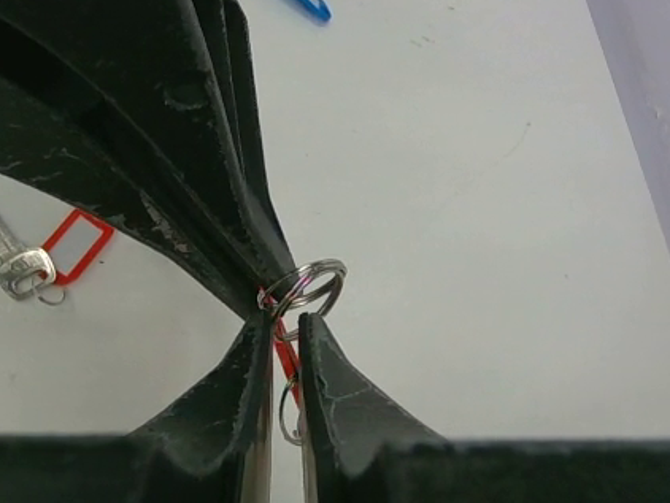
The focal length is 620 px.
the spot at [134, 421] distance to camera = 0.283 m
estimated depth of the spot at [323, 97] = 0.411 m
true distance the spot at [134, 421] to the spot at [256, 264] = 0.178 m
camera proximity the spot at [153, 222] vs the spot at [56, 429] = the spot at [153, 222]
distance from camera to the spot at [256, 264] = 0.142 m
farther object (the spot at [635, 72] | the spot at [445, 102]) = the spot at [635, 72]
